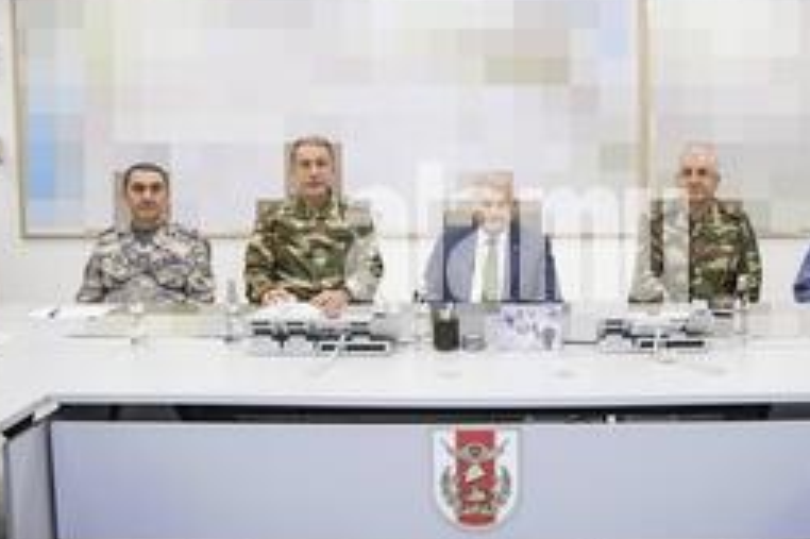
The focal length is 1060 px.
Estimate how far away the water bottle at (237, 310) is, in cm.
331.8
